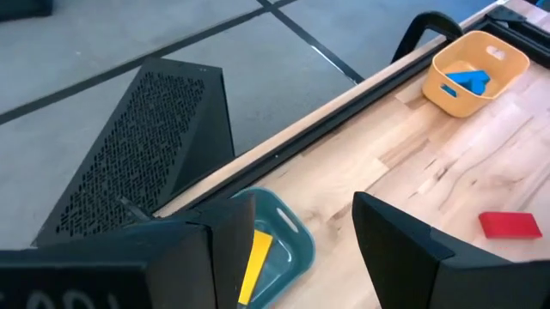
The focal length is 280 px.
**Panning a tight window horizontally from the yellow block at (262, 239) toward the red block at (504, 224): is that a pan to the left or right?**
right

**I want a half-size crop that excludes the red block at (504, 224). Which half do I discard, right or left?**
right

